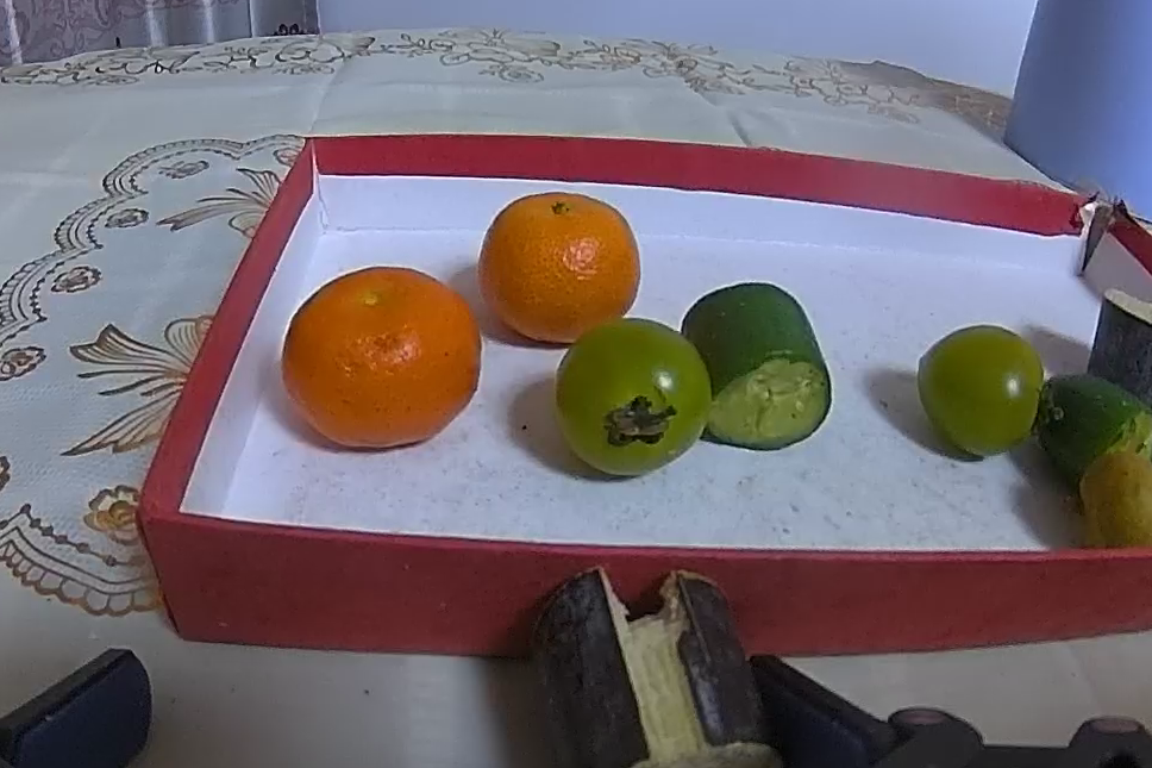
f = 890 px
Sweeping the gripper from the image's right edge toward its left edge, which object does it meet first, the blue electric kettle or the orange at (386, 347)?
The blue electric kettle
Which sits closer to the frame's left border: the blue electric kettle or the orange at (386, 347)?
The orange
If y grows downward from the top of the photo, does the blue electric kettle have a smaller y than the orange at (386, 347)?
Yes
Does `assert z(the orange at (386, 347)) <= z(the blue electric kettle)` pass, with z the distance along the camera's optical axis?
Yes
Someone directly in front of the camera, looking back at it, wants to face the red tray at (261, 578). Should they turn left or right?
Right
